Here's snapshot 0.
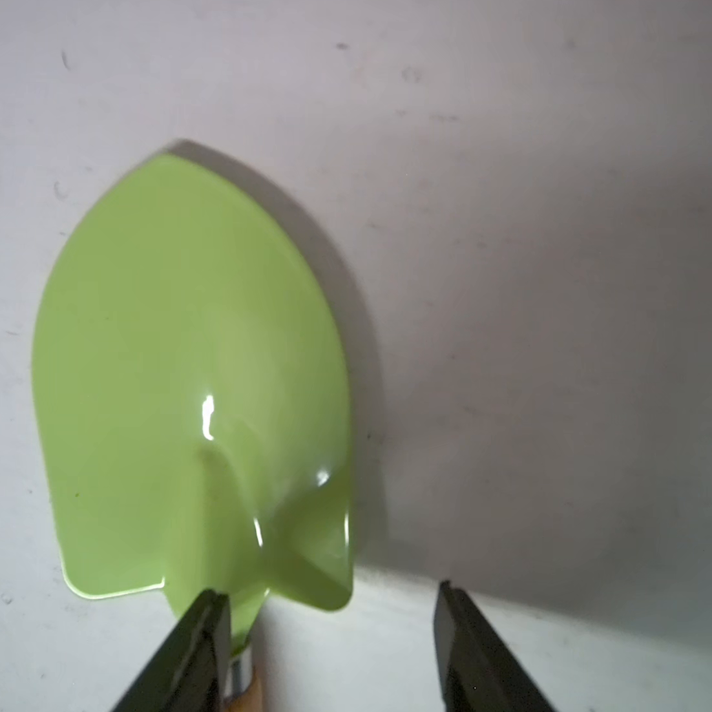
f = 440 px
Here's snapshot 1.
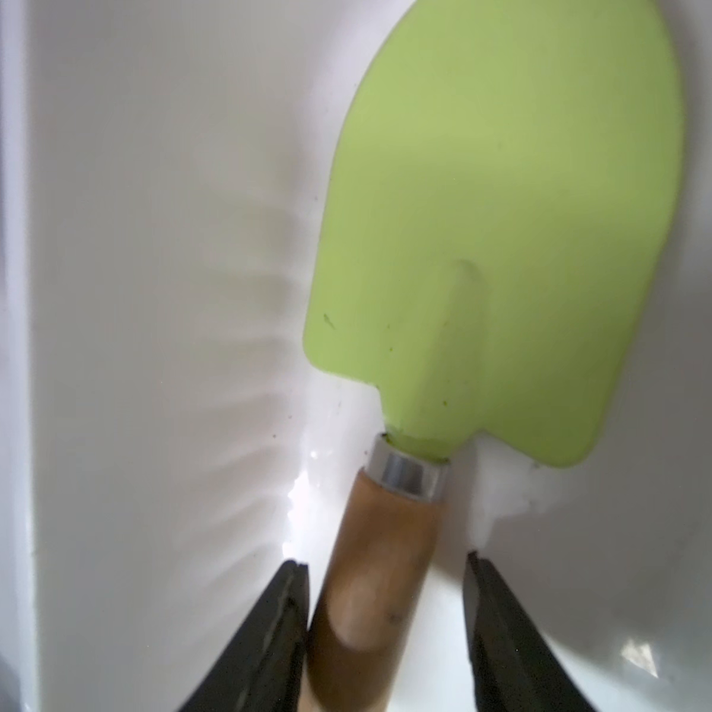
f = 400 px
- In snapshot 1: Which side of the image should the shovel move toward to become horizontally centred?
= left
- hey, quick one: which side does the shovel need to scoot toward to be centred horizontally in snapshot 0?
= right
